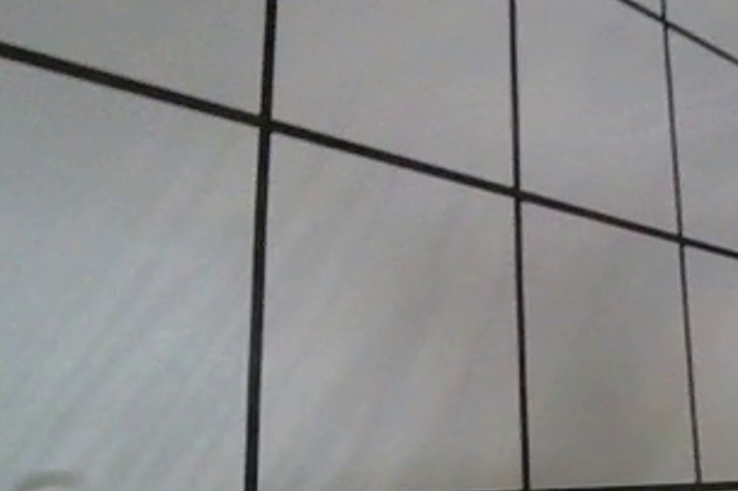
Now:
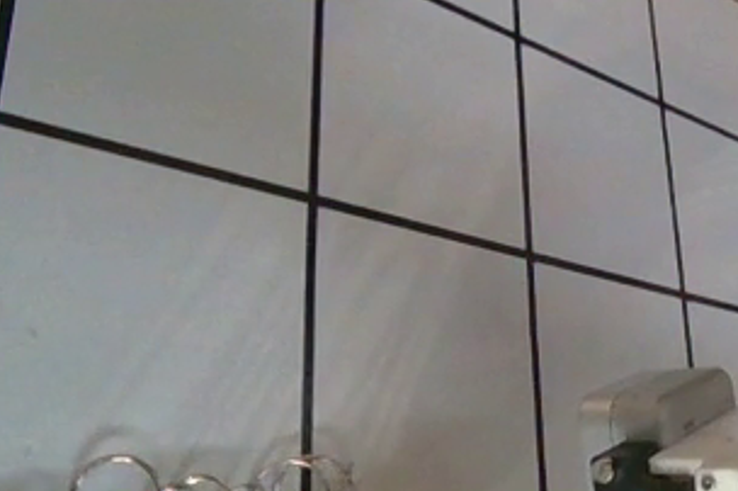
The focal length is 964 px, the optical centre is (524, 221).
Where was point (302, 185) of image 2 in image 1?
[249, 106]
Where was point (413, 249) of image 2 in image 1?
[383, 185]
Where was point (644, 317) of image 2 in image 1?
[637, 265]
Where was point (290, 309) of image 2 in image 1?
[232, 259]
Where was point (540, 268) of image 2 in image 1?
[528, 208]
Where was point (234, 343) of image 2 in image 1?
[161, 302]
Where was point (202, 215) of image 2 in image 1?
[123, 140]
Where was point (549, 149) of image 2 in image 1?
[541, 70]
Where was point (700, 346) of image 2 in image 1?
[695, 297]
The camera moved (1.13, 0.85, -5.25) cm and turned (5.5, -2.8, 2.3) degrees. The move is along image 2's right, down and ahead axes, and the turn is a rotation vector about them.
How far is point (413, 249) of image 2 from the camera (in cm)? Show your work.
Match in image 1: (383, 185)
Lens distortion: small
With the camera's turn undone = (383, 185) rotated by (-5.5, 2.8, -2.3) degrees = (431, 282)
Shift in y = 282 - 249 = 33 px
Pixels from centre = 282 - 221 = 61 px
Depth = (focal length * move down - pixels from centre * move ahead) / shift = (964 * 0.85 - 61 * (-5.25)) / 33 = (819.4 - (-320.25)) / 33 = 1139.65 / 33 = 34.5 cm
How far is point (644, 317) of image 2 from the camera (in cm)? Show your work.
Match in image 1: (637, 265)
Lens distortion: small
With the camera's turn undone = (637, 265) rotated by (-5.5, 2.8, -2.3) degrees = (690, 353)
Shift in x = 690 - 644 = 46 px
Pixels from centre = 690 - 524 = 166 px
Depth = (focal length * move right - pixels from centre * move ahead) / shift = (964 * 1.13 - 166 * (-5.25)) / 46 = (1089.32 - (-871.5)) / 46 = 1960.82 / 46 = 42.6 cm
